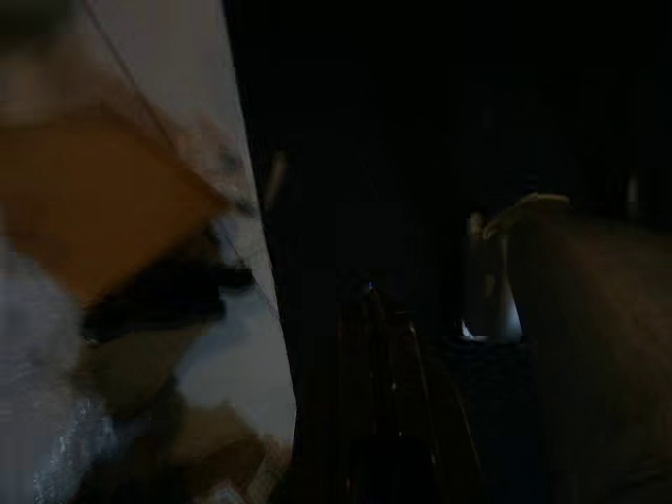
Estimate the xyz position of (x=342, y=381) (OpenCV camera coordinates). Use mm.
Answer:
(1, 23, 75)

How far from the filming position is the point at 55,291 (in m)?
0.380

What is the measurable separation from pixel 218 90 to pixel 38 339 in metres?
0.470

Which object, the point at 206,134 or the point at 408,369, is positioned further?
the point at 206,134

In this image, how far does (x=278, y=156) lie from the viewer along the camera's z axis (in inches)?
27.12

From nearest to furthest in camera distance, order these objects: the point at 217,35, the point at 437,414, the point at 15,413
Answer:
the point at 437,414 < the point at 15,413 < the point at 217,35

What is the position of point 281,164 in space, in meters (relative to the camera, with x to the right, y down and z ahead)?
(-0.091, -0.148, 0.691)

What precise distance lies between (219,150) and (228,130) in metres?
0.036

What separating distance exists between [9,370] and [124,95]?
54.8 cm

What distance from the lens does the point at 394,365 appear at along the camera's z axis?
76 millimetres

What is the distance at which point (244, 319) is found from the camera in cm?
78.1

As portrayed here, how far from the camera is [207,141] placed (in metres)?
0.699

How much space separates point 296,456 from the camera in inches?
2.60

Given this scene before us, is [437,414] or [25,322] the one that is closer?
[437,414]

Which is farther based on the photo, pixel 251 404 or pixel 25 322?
pixel 251 404

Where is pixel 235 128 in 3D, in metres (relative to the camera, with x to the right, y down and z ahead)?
(-0.168, -0.207, 0.689)

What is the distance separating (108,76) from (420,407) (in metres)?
0.862

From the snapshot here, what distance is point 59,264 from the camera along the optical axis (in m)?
0.398

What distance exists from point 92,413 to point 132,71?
1.903ft

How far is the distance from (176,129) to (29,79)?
36.2cm

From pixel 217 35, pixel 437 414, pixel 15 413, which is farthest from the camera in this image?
pixel 217 35

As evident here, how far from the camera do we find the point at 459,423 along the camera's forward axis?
0.225 ft

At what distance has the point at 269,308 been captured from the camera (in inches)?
30.13
